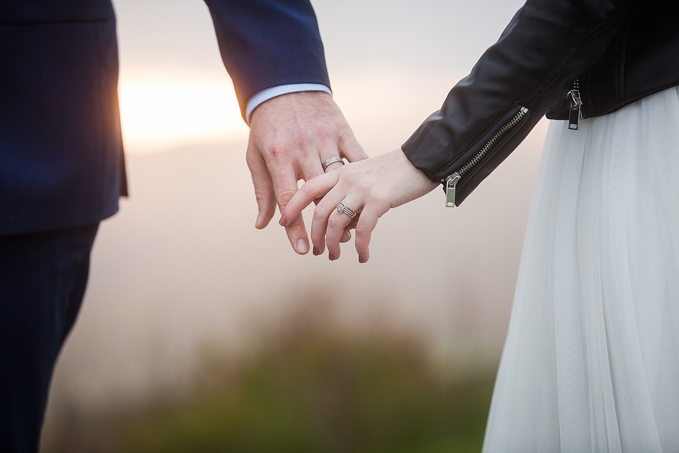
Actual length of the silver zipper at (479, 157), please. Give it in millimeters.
124
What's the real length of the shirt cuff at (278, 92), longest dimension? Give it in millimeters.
98
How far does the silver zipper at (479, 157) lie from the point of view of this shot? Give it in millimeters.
635
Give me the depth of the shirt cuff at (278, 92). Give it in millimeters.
784
